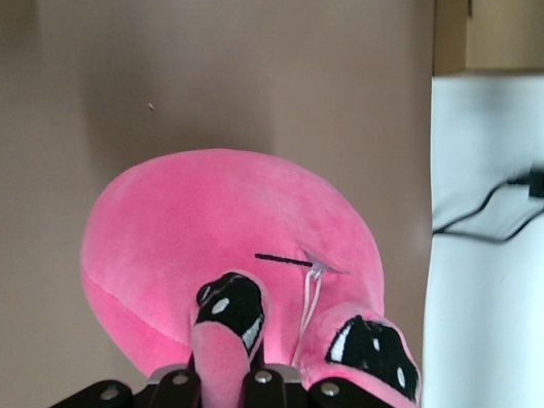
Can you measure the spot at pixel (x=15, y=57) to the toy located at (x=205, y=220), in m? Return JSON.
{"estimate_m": 0.323}
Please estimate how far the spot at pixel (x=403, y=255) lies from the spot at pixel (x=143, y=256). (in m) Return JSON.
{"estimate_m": 0.415}
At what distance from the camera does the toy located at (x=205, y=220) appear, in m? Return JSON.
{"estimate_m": 0.207}
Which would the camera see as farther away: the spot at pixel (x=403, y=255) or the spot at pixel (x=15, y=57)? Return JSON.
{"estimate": "spot at pixel (x=403, y=255)"}
